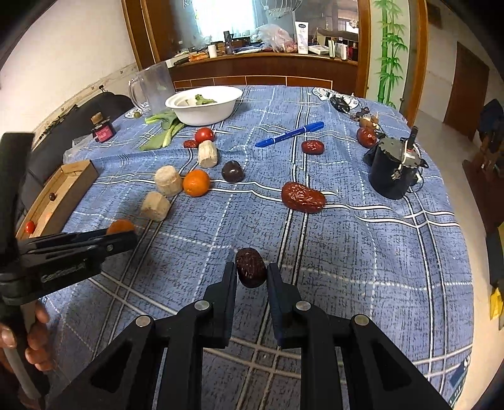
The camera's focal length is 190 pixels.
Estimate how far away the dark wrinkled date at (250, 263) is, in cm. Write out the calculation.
Actual size: about 2.8 cm
Opposite edges: (247, 247), (255, 288)
Size in pixels = sqrt((255 - 247)^2 + (288 - 247)^2) = 42 px
Depth = focal length * actual size / size in pixels = 190 * 2.8 / 42 = 12.7 cm
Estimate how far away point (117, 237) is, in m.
0.142
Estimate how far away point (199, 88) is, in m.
0.360
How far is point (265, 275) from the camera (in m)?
0.117
